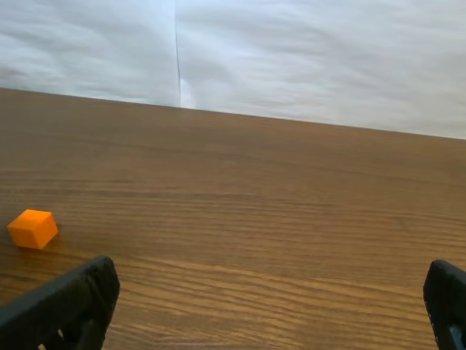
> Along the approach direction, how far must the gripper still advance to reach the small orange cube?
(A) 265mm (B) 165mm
(B) 165mm
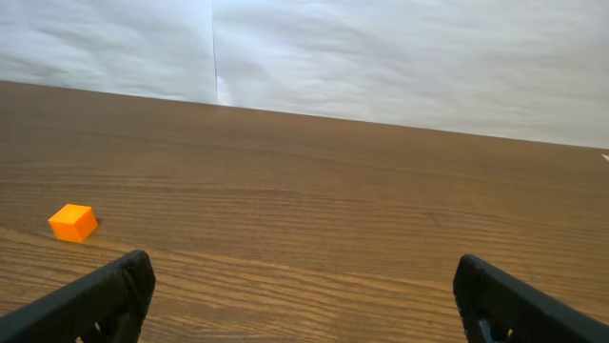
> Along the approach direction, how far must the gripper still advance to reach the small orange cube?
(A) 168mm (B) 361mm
(A) 168mm
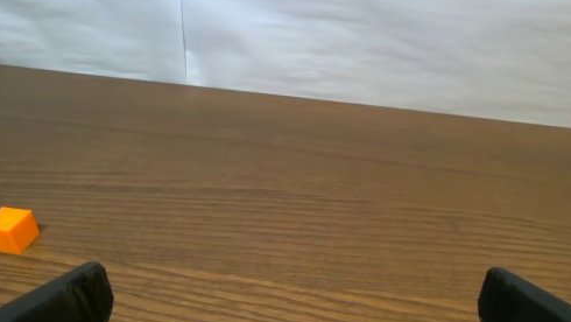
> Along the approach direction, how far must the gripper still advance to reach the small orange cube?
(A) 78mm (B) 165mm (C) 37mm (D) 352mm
(B) 165mm
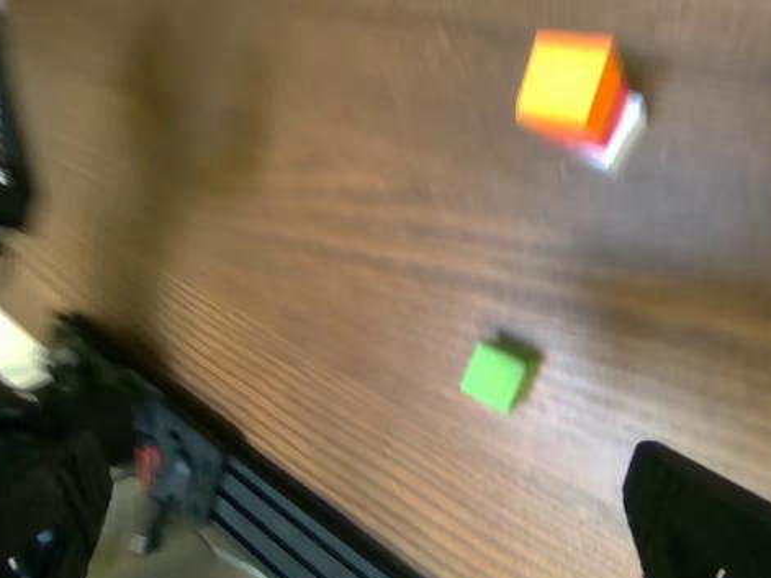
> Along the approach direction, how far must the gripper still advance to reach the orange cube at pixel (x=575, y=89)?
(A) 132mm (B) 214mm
(A) 132mm
